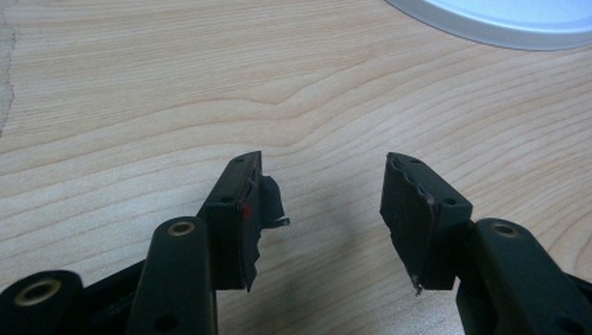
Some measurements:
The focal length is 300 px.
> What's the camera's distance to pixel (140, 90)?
Around 14.9 centimetres.
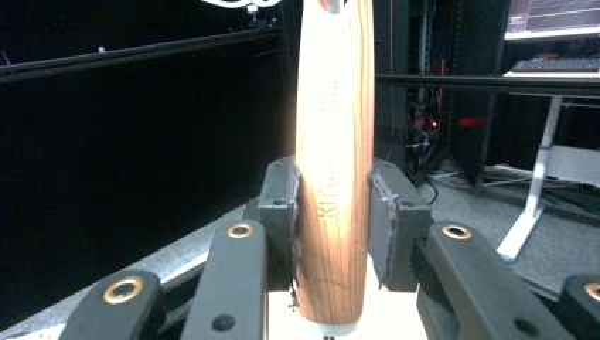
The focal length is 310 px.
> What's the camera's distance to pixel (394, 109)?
Around 156.6 centimetres.
